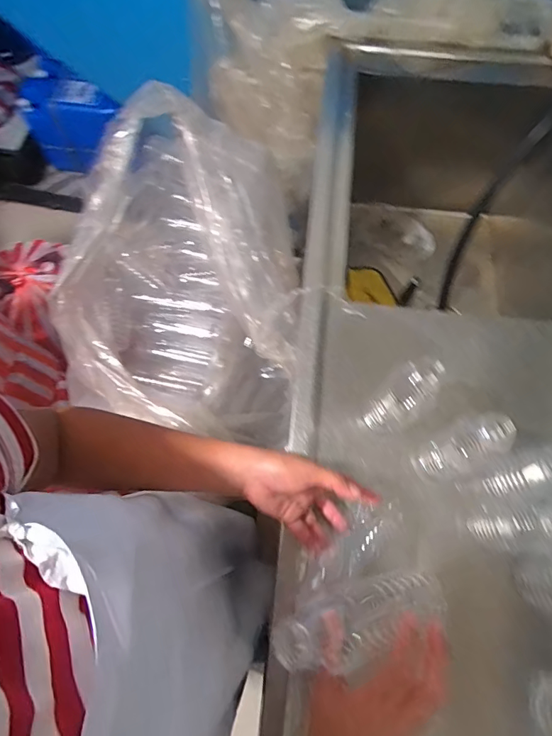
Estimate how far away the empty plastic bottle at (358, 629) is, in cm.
34.5
